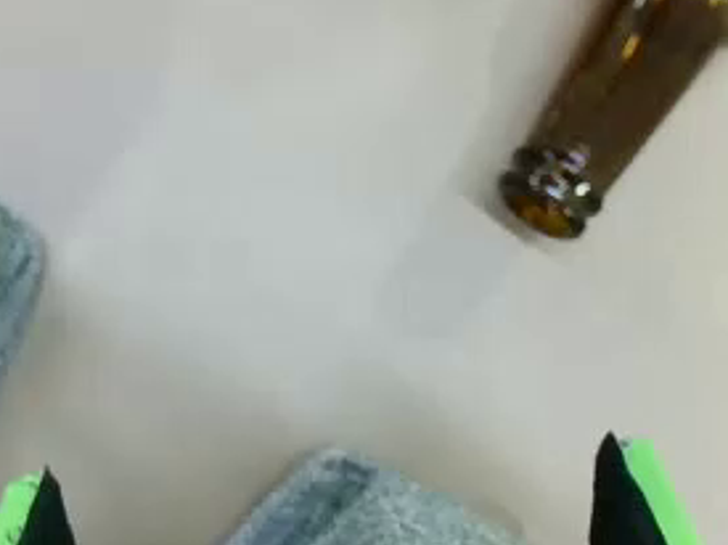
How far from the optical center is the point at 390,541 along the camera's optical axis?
174 millimetres

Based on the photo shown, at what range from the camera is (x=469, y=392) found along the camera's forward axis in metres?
0.263

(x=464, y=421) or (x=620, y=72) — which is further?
(x=464, y=421)

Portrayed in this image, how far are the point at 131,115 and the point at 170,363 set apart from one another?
0.220 feet

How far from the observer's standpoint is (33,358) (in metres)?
0.241

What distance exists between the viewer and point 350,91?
262mm

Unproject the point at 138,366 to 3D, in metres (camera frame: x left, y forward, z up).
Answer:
(0.058, 0.246, -0.025)

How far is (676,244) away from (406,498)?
120 mm

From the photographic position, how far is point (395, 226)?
0.262 meters

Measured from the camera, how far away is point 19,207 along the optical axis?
0.243 metres

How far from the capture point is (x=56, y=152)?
246 mm

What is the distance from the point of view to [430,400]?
260 mm

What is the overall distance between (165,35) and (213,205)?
0.160 feet

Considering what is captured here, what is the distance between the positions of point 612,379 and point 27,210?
169mm

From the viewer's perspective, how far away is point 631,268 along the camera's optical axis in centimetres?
27.4

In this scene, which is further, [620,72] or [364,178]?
[364,178]

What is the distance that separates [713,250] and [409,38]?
0.364 feet

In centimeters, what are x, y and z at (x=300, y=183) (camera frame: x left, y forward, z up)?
(1.7, 25.8, 2.4)

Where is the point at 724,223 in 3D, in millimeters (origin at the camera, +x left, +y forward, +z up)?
(-110, 282, 15)

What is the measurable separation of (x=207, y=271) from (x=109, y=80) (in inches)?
2.28
